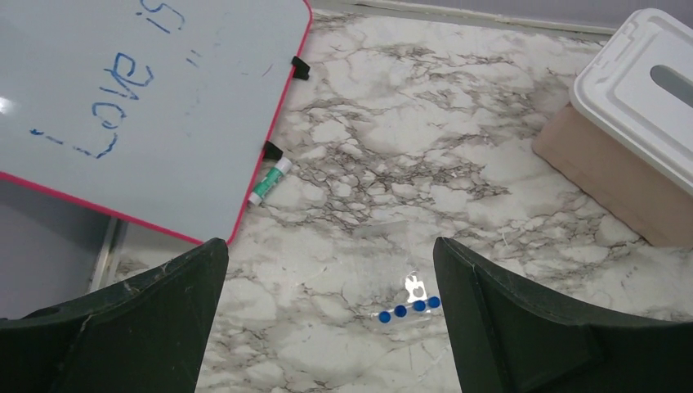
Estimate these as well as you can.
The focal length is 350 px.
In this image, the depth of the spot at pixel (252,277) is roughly forty-seven centimetres.
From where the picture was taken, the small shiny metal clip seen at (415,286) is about forty-eight centimetres away.
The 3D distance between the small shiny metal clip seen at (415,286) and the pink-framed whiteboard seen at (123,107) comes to forty-one centimetres.
